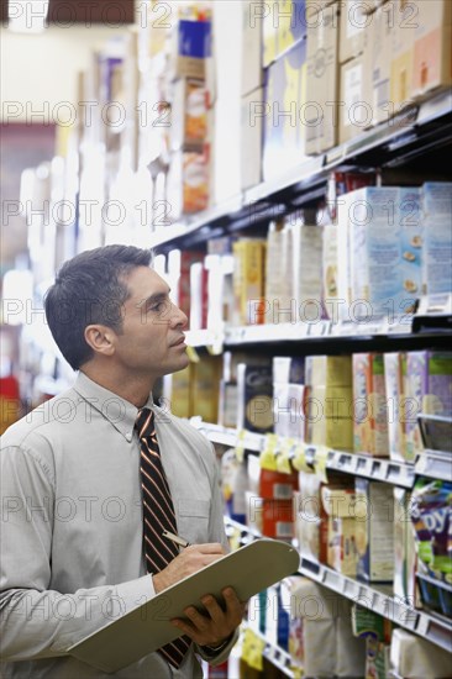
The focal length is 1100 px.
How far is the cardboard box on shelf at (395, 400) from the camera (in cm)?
282.8
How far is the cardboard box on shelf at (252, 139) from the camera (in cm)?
373.2
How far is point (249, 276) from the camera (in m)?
3.965
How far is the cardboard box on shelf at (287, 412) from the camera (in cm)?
361.5
